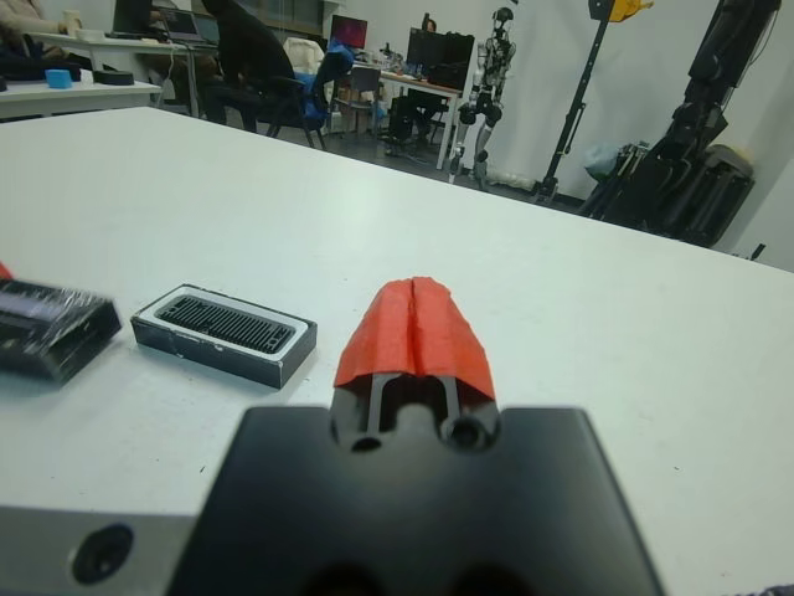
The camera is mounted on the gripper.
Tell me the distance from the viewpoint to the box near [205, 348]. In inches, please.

Maybe 9.0in.

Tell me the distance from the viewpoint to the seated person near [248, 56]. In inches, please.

Maybe 85.3in.

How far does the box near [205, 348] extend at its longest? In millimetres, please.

It's 108mm long.

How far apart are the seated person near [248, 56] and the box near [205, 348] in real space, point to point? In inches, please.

I get 103.7in.

